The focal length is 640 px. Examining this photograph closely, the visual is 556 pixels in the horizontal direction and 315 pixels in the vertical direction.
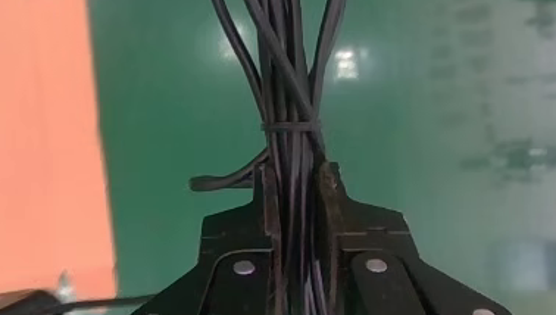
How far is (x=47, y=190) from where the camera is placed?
0.500m

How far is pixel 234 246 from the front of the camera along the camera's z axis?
4.82 inches

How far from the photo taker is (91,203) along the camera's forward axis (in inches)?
20.94

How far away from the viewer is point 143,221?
66.9 centimetres

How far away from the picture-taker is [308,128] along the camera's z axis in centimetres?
14.3

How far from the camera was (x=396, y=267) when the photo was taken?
4.49 inches

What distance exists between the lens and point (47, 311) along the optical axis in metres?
0.487

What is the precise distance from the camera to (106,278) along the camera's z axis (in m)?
0.536

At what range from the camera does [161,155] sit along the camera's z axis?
704 mm

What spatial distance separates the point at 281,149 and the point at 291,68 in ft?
0.061

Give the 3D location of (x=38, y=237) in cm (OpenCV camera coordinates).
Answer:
(-18.5, 6.2, 48.9)

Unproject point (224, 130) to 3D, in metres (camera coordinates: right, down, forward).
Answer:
(-0.068, -0.033, 0.803)

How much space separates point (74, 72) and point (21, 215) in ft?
0.422

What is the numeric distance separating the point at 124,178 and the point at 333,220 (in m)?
0.553

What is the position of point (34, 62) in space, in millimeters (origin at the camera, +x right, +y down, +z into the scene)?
(-193, -75, 503)
